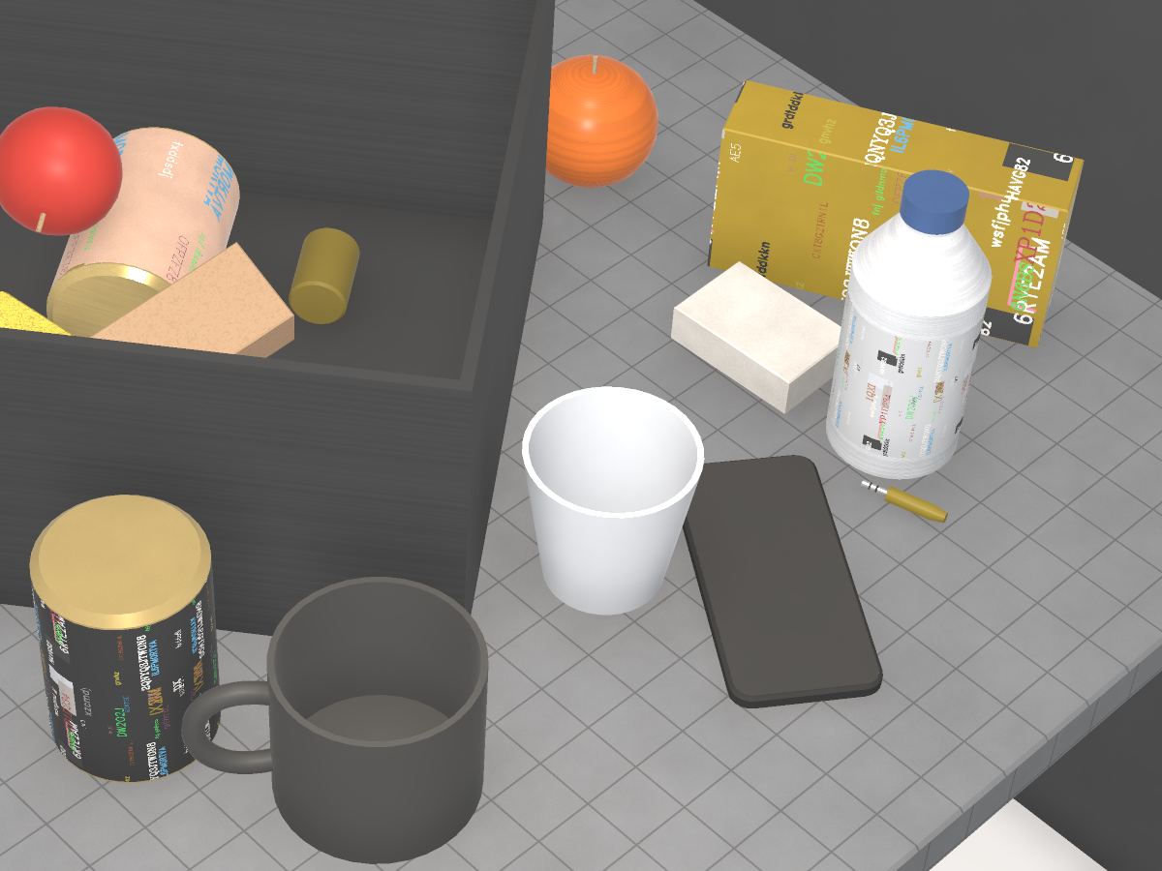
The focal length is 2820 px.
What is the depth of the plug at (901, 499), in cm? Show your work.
Real size: about 4.5 cm
Edge pixels: (861, 482), (946, 518)
Size in pixels = sqrt((946 - 861)^2 + (518 - 482)^2) = 92 px
Distance = focal length * real size / size in pixels = 2820 * 4.5 / 92 = 137.9 cm
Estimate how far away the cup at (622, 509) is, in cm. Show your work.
Real size: about 10.2 cm
Edge pixels: (602, 387), (639, 607)
Size in pixels = sqrt((639 - 602)^2 + (607 - 387)^2) = 223 px
Distance = focal length * real size / size in pixels = 2820 * 10.2 / 223 = 129.0 cm
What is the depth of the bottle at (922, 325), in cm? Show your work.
Real size: about 6.4 cm
Edge pixels: (844, 310), (979, 337)
Size in pixels = sqrt((979 - 844)^2 + (337 - 310)^2) = 138 px
Distance = focal length * real size / size in pixels = 2820 * 6.4 / 138 = 130.8 cm
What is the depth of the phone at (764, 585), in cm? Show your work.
Real size: about 7.2 cm
Edge pixels: (703, 602), (846, 563)
Size in pixels = sqrt((846 - 703)^2 + (602 - 563)^2) = 148 px
Distance = focal length * real size / size in pixels = 2820 * 7.2 / 148 = 137.2 cm
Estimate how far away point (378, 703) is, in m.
1.25
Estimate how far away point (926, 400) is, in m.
1.33
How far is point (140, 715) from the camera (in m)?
1.18
